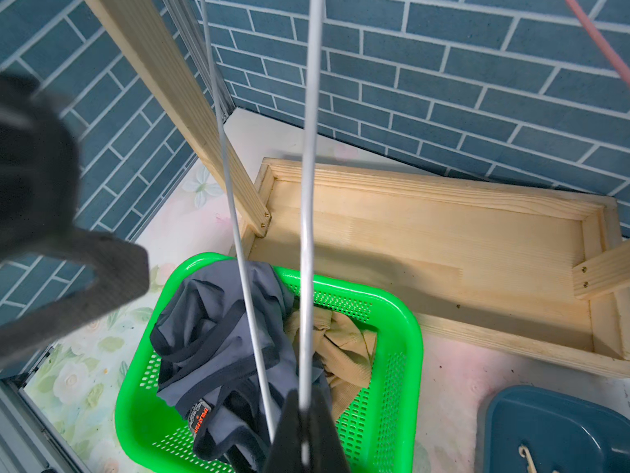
[request] What depth does the camera see the point at (328, 60) at?
a: 12.3 inches
b: 5.0 inches
c: 19.4 inches
d: 7.8 inches
[reply] c
[request] Let me know the depth of the point at (115, 101).
a: 19.7 inches
b: 13.5 inches
[reply] a
[request] Along the viewing direction, how far away is the point at (220, 310)?
a: 55.2 inches
b: 29.2 inches
c: 104.5 inches
d: 15.4 inches
[reply] d
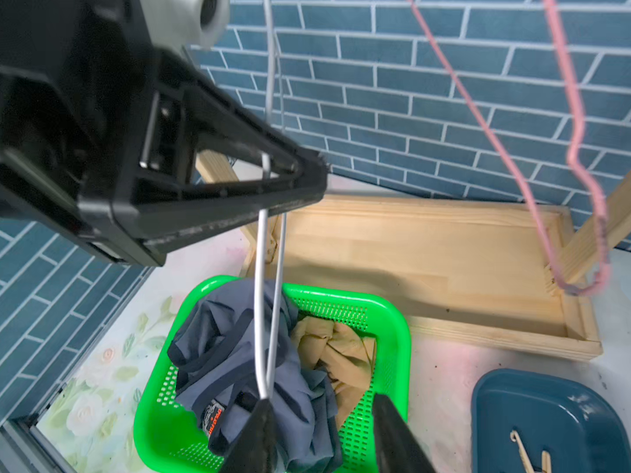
[request] What depth does the camera see the point at (347, 403) at?
a: 34.8 inches
b: 18.1 inches
[reply] b
[request] Let me know the depth of the point at (537, 333).
a: 5.8 inches
b: 9.8 inches
c: 3.4 inches
d: 16.8 inches
[reply] d
[request] Along the viewing direction, how far away is the point at (546, 127)?
a: 17.6 inches
b: 37.1 inches
c: 25.5 inches
[reply] a
